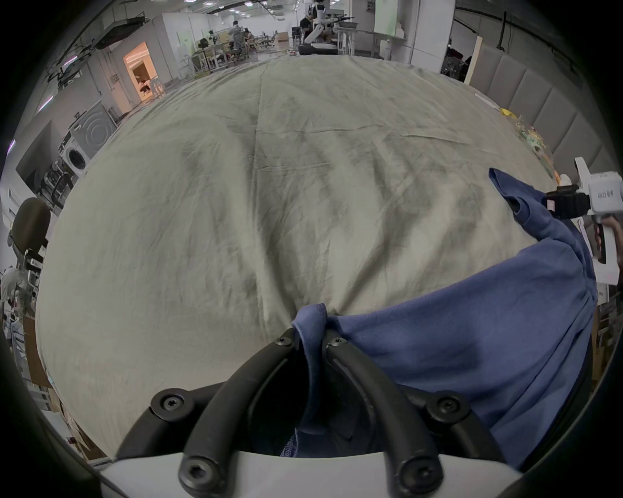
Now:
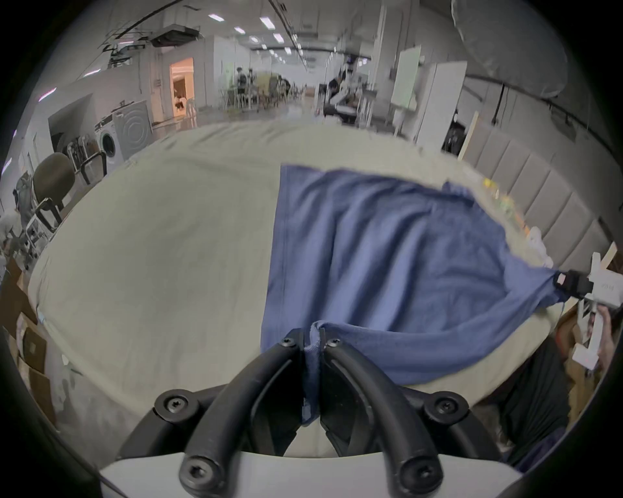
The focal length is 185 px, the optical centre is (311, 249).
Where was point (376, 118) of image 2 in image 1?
[361, 51]
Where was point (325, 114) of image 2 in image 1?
[302, 54]
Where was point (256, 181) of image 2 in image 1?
[170, 150]
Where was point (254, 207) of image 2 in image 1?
[155, 199]
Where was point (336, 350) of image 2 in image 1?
on the gripper
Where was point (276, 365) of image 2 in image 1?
on the gripper
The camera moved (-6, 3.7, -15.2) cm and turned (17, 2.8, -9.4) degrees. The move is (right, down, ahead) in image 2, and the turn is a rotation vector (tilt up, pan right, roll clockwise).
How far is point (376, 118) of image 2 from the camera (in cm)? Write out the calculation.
Match in image 1: (361, 51)
Lens distortion: too large to triangulate
Depth ≈ 428.9 cm
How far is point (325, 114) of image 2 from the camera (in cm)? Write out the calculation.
Match in image 1: (302, 54)
Lens distortion: too large to triangulate
Depth ≈ 311.3 cm
